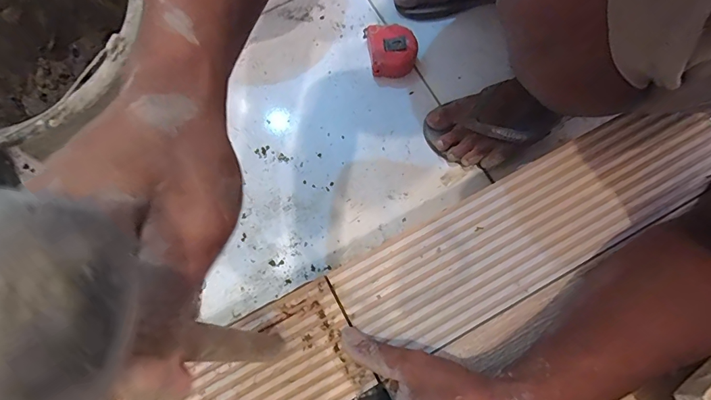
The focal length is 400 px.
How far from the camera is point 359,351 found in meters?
0.32

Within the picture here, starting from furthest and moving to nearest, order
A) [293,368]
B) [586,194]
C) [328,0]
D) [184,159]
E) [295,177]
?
1. [328,0]
2. [295,177]
3. [586,194]
4. [293,368]
5. [184,159]

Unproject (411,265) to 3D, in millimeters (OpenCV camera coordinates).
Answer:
(50, 59, 355)

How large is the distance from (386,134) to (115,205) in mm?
492

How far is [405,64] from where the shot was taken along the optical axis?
1.965 feet

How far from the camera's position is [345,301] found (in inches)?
13.71

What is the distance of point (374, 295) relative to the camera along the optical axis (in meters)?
0.35

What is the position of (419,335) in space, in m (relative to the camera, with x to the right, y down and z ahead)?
(0.054, 0.116, 0.340)

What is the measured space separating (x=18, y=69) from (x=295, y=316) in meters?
0.55

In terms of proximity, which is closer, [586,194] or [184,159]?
[184,159]

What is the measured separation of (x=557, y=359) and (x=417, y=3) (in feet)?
1.79

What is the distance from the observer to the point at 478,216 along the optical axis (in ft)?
1.20

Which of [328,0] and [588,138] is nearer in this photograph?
[588,138]

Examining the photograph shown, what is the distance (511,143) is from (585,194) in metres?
0.20

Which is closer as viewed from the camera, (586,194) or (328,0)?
(586,194)

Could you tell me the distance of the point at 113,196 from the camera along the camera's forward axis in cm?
13.3

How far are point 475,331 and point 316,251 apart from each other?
0.875 ft

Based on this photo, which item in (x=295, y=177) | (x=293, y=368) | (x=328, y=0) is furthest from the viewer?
(x=328, y=0)

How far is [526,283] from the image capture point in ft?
1.15

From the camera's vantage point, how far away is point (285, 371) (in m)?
0.33

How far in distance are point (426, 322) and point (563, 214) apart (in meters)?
0.16

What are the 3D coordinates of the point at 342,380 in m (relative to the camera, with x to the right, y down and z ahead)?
(-0.011, 0.151, 0.332)

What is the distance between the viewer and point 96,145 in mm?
142
